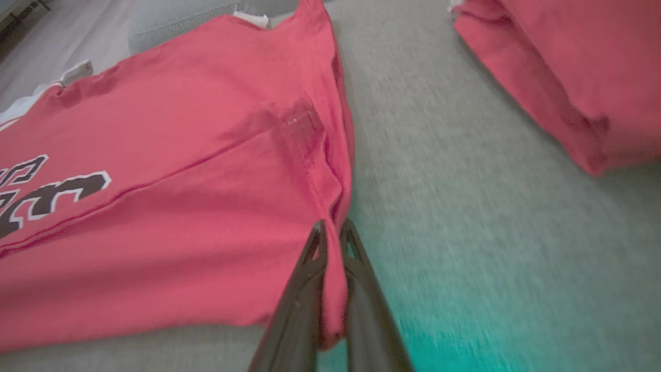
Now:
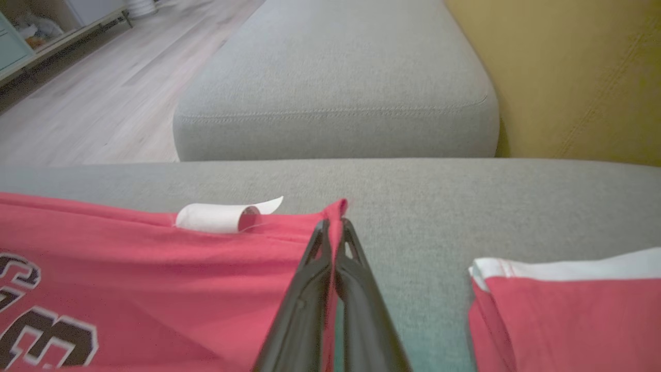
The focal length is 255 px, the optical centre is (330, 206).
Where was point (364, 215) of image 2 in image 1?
[344, 15]
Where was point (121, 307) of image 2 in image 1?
[136, 122]
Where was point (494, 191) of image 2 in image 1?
out of view
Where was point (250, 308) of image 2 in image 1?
[258, 77]
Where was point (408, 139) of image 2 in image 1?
out of view
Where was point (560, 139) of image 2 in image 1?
out of view
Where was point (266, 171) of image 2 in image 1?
hidden
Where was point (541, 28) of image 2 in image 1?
out of view
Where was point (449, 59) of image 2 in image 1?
out of view
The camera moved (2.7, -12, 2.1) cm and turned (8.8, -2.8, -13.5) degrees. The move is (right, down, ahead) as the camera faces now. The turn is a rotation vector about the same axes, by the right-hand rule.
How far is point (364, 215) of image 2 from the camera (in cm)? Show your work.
In image 1: (344, 15)
Lens distortion: small
Without the rotation = (344, 15) rotated by (-8.8, 2.8, 13.5) degrees = (391, 78)
Disparity in y = 78 - 215 = -137 px
Pixels from centre = 78 - 206 = -128 px
Depth = (focal length · move down - pixels from centre · move ahead) / disparity = (255 · (-12) - (-128) · 2.1) / (-137) = (-3060 - (-268.8)) / (-137) = -2791.2 / (-137) = 20.4 cm
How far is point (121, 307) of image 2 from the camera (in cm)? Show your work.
In image 1: (136, 122)
Lens distortion: too large to triangulate
Estimated depth ≈ 15.6 cm
